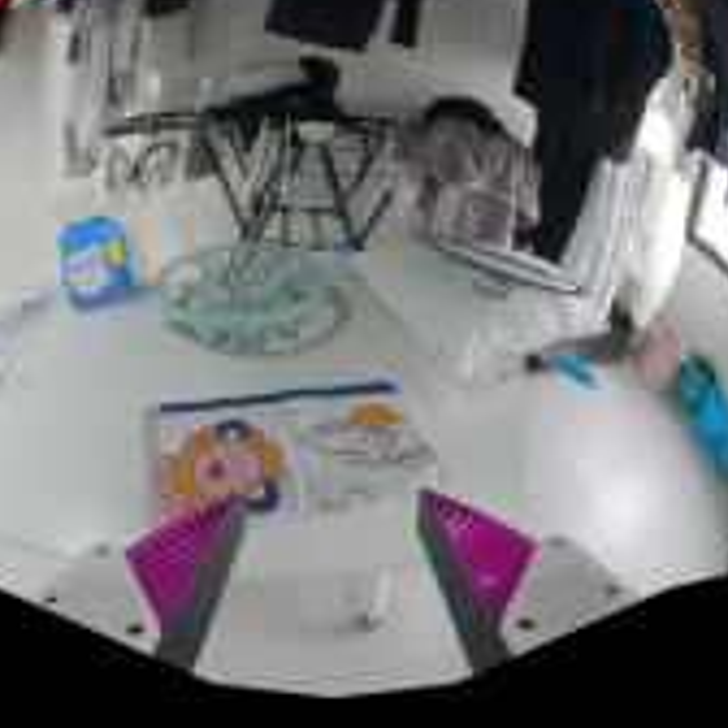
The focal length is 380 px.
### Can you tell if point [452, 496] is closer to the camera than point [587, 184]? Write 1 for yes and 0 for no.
1

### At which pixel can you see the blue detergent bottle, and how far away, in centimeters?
[93, 262], 56.1 cm

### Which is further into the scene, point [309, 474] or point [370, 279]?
point [370, 279]

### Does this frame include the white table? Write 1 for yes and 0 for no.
1

